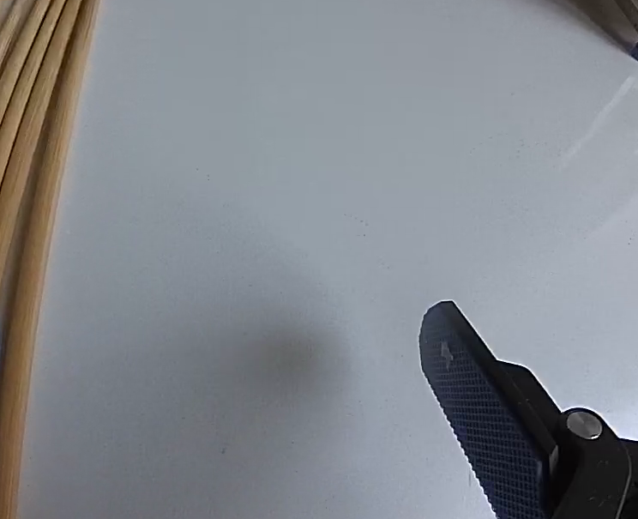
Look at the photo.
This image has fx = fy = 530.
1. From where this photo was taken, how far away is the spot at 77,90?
Approximately 151 millimetres
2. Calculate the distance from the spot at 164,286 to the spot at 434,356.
Approximately 70 millimetres
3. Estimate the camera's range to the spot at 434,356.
Approximately 113 millimetres
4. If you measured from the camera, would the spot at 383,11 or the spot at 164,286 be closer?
The spot at 164,286
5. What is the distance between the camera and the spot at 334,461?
Approximately 125 millimetres
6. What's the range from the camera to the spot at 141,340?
Approximately 126 millimetres
